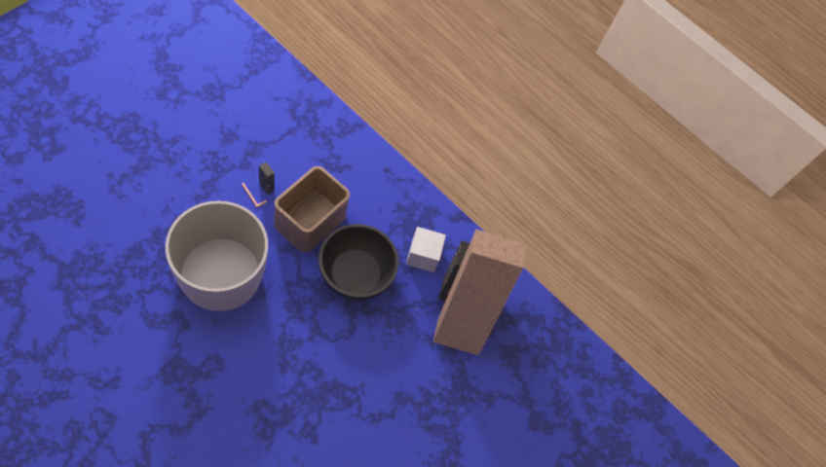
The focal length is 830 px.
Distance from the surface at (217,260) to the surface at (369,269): 21.5 cm
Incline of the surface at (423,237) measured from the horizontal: 0 deg
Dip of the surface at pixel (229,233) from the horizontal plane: 81 deg
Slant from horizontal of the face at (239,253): 0 deg
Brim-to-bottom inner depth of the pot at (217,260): 9.1 cm
